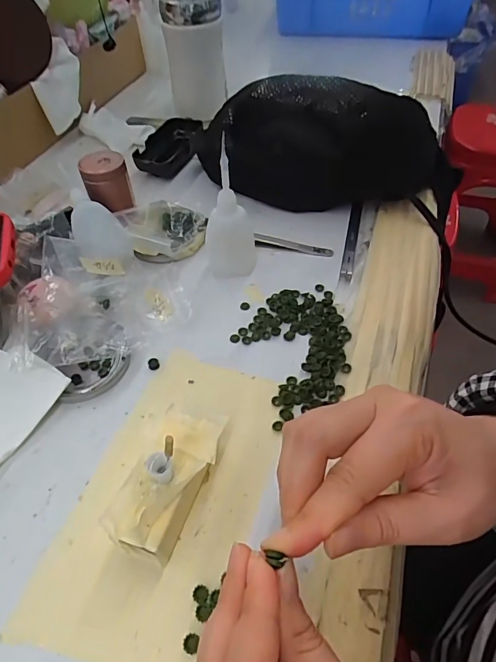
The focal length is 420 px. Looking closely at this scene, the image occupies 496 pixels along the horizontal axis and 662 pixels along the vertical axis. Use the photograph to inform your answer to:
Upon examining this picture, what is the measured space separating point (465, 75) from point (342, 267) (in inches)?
97.88

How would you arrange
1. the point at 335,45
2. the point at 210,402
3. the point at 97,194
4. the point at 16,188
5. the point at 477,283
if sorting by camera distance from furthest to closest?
1. the point at 477,283
2. the point at 335,45
3. the point at 16,188
4. the point at 97,194
5. the point at 210,402

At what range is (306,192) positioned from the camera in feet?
1.422

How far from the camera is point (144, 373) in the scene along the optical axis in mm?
327

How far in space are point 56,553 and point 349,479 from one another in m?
0.190

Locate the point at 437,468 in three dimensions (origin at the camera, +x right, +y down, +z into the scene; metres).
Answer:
(0.082, 0.059, 0.183)

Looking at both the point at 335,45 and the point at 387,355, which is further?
the point at 335,45

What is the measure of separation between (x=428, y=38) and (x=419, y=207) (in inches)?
23.85

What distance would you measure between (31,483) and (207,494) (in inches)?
4.61

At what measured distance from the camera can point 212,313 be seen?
366 millimetres

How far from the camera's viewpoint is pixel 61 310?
347 mm

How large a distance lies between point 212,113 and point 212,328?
15.25 inches

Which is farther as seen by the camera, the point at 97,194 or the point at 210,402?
the point at 97,194

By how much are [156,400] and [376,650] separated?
20.0cm

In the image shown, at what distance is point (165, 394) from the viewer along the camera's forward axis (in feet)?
1.043

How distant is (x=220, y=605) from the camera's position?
16.1 cm

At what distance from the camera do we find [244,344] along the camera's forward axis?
0.348m

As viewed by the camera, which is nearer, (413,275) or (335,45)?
(413,275)

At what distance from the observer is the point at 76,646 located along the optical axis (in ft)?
0.735

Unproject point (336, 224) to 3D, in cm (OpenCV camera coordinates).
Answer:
(9.1, -11.0, 43.6)

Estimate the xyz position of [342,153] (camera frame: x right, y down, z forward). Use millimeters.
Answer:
(91, -170, 404)

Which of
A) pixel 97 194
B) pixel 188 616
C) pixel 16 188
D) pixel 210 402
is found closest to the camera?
pixel 188 616

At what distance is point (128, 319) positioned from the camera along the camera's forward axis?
358mm
